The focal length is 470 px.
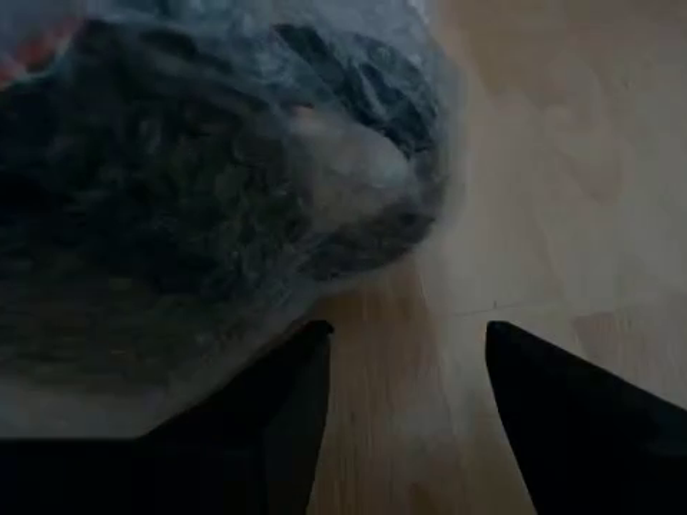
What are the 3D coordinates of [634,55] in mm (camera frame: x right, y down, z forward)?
(119, -83, 182)

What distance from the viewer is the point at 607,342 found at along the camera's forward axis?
0.134 m

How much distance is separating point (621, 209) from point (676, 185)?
22 mm

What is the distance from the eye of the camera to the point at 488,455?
126 millimetres

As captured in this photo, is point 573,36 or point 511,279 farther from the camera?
point 573,36

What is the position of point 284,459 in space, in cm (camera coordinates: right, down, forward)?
(-0.9, 3.0, 6.8)

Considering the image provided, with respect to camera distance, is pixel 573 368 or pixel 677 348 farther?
pixel 677 348

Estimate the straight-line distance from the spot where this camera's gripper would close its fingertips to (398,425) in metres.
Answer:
0.038

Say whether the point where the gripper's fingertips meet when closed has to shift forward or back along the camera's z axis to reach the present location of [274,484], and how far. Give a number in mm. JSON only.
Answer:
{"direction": "back", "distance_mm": 45}

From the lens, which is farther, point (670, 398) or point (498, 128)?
point (498, 128)

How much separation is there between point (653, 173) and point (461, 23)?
0.107 m

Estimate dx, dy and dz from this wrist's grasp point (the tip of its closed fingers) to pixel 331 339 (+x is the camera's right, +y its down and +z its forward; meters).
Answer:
(-0.019, 0.006, 0.040)

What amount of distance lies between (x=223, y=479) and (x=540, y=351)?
2.45 inches

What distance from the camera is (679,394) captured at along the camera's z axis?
12.4cm

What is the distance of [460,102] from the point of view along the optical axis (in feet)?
0.610

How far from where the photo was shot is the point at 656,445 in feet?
0.176

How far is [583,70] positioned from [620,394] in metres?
0.161

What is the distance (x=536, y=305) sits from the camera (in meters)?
0.143

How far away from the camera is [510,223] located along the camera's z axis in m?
0.157

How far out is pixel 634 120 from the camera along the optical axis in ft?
0.551

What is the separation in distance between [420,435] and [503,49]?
16.1 cm

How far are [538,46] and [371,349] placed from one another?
14.8 cm

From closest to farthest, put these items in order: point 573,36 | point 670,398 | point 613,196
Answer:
point 670,398 < point 613,196 < point 573,36

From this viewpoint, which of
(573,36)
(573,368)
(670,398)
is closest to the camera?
(573,368)

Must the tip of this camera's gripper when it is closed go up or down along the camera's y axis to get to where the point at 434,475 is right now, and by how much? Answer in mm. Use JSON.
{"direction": "down", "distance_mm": 40}

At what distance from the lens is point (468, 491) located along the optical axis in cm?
12.2

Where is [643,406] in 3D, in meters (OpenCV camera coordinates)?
(0.043, 0.021, 0.063)
